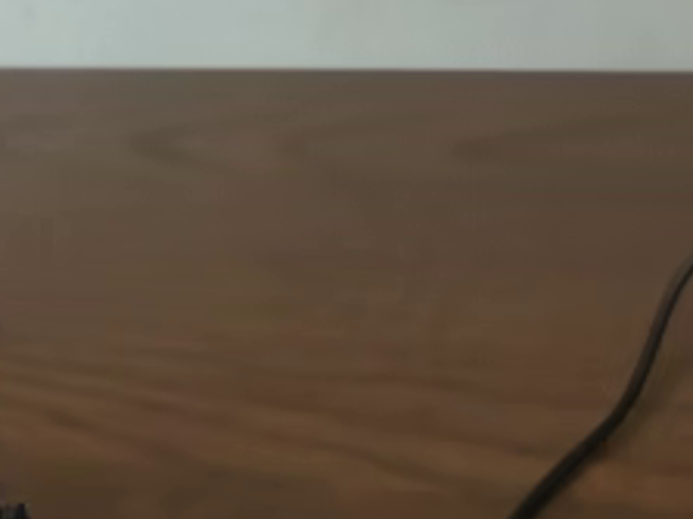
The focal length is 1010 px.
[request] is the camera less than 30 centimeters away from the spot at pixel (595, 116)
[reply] No
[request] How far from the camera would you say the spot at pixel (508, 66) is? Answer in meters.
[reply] Its depth is about 0.618 meters.
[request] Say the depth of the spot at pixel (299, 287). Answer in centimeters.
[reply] I'd say 44.5 centimeters.
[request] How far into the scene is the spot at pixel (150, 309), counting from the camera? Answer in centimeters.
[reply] About 45.0 centimeters.
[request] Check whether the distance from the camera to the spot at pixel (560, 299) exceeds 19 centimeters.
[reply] Yes
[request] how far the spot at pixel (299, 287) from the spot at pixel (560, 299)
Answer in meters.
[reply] I'd say 0.113 meters.
